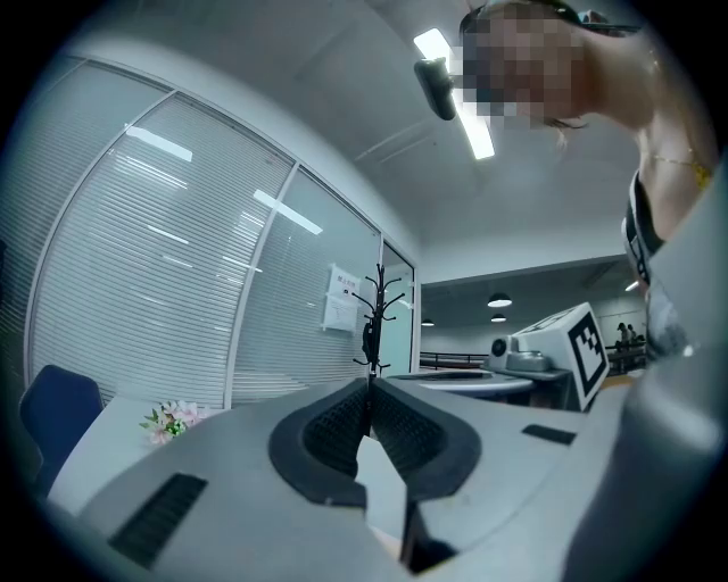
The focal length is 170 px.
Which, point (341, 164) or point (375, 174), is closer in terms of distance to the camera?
point (341, 164)

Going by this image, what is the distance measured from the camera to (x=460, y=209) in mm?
2315

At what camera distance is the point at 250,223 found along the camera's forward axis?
80.1cm

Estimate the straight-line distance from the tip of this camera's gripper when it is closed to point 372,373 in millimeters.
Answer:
996

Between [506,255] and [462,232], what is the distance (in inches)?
28.89

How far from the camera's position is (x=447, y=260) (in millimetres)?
2248

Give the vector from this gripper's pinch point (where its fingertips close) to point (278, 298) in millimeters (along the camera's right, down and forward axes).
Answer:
(-496, -10, 787)

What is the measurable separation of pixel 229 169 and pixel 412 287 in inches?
89.88

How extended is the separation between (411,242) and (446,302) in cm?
334.3

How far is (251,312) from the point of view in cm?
77.8

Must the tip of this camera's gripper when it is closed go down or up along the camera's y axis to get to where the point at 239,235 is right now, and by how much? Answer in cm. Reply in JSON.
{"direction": "up", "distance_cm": 34.1}

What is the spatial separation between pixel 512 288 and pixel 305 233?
5.071 meters

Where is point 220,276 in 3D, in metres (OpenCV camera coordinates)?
(-0.690, -0.066, 0.669)

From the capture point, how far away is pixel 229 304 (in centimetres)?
69.3

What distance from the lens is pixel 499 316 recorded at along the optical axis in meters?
4.045

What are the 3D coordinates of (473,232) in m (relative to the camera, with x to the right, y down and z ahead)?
(1.510, -0.811, 2.071)

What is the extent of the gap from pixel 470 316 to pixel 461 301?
1.680ft

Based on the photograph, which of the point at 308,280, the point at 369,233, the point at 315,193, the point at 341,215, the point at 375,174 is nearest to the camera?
the point at 308,280

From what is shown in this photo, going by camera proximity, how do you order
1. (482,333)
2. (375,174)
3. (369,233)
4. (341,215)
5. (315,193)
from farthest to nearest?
(482,333), (375,174), (369,233), (341,215), (315,193)

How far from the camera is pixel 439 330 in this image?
5.028m

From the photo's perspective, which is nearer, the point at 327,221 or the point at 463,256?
the point at 327,221

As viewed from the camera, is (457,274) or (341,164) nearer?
(341,164)

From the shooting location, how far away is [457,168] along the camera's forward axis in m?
1.997

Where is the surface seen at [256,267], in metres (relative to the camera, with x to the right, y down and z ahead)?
(-0.577, -0.123, 0.816)

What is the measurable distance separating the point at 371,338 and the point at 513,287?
468.4 cm

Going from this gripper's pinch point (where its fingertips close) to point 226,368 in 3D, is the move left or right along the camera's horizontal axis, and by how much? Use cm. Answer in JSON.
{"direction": "left", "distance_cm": 65.1}

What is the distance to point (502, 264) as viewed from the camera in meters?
1.674
